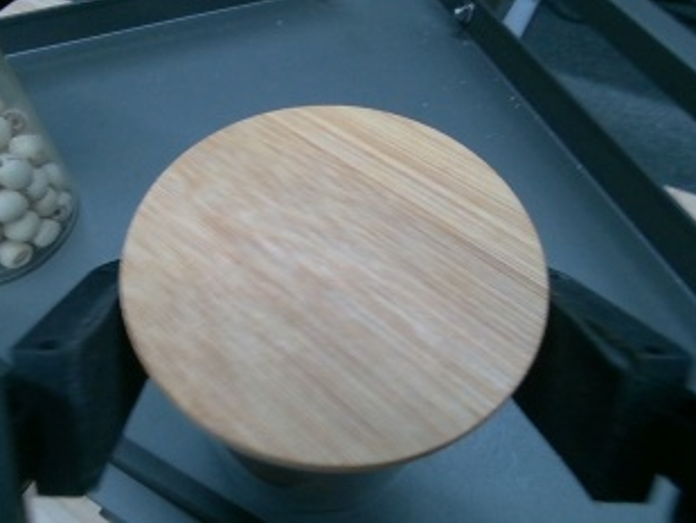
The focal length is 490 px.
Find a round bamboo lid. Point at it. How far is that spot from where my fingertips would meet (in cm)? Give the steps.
Where the fingertips would meet: at (317, 280), depth: about 11.2 cm
Round bamboo lid: at (334, 276), depth: about 6.8 cm
Ahead = object depth - fingertip depth = 6.8 - 11.2 = -4.4 cm
Right of the fingertips: about -0.1 cm
Down from the fingertips: about -0.3 cm
Distance = sqrt(ahead^2 + right^2 + down^2) = sqrt((-4.4)^2 + (-0.1)^2 + (-0.3)^2) = 4.4 cm
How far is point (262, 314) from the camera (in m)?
0.065
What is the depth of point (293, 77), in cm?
23.3
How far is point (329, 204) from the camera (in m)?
0.075
